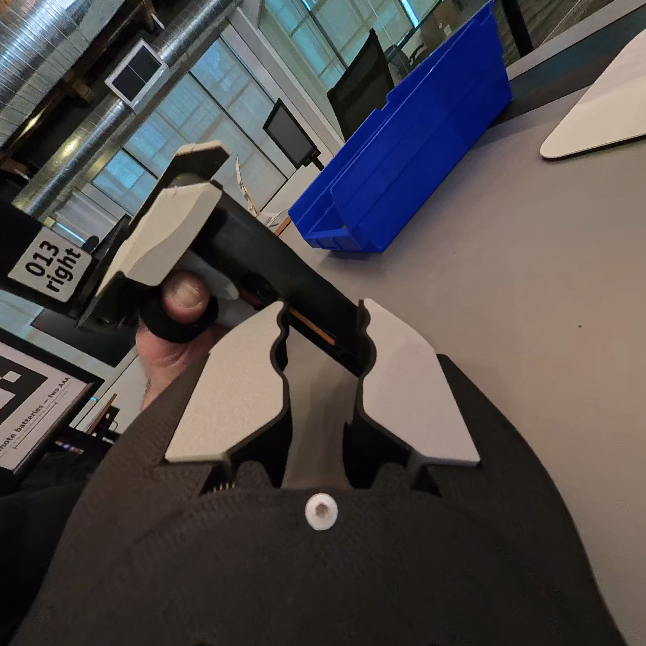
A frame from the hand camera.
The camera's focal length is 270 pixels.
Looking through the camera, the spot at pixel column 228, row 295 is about 159 millimeters away.
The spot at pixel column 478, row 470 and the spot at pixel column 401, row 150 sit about 342 millimeters from each other.
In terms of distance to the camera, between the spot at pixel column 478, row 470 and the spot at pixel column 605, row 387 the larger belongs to the spot at pixel column 605, row 387.
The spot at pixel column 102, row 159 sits 3912 millimeters from the camera.
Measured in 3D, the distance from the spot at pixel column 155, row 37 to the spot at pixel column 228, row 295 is 5484 millimeters.
